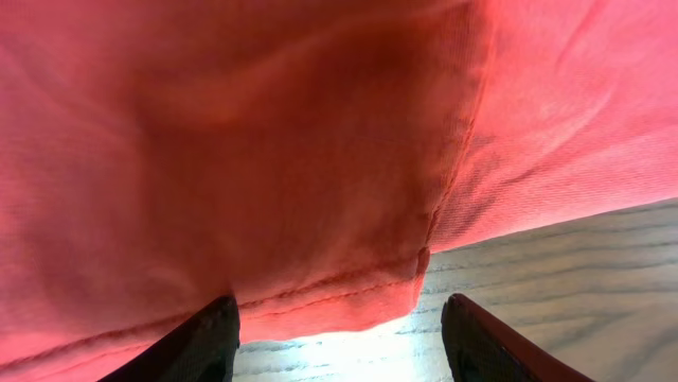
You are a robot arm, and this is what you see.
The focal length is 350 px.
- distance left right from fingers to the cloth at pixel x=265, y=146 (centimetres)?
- 2.2 centimetres to the left.
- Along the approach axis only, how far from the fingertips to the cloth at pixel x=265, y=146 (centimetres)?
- 2.8 centimetres.
